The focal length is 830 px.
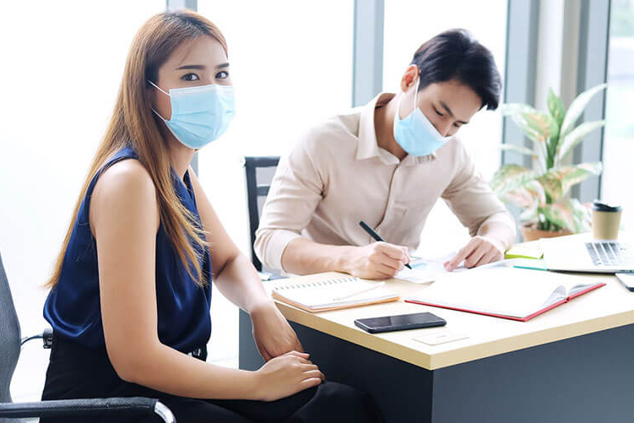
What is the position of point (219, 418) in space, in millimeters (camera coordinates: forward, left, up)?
(1399, 167, -352)

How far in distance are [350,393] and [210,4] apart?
7.58ft

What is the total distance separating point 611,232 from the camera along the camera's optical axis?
2.14 metres

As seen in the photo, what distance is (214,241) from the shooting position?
5.97 feet

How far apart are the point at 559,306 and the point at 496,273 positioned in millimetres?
238

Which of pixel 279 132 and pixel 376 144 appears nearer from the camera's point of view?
pixel 376 144

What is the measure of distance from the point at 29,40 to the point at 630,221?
295 cm

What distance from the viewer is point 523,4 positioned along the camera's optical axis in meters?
4.25

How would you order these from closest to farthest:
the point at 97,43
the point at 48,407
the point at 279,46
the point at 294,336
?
the point at 48,407, the point at 294,336, the point at 97,43, the point at 279,46

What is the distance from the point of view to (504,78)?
4333 millimetres

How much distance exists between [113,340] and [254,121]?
235cm

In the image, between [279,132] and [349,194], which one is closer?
[349,194]

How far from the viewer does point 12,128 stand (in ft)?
9.50

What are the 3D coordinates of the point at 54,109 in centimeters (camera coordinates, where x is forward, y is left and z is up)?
(298, 94, 36)

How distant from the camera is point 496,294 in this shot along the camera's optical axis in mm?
1642

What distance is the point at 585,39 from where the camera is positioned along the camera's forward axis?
4.16 m

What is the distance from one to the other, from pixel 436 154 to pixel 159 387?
1.22 m

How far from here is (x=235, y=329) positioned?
11.5 feet

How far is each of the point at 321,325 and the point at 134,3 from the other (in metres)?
1.99

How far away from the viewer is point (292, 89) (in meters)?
3.74

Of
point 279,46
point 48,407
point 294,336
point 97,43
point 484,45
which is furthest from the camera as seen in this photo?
point 279,46

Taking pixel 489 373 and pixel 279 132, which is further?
pixel 279 132

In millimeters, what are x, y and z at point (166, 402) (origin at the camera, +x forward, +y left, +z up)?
(1414, 258, -327)
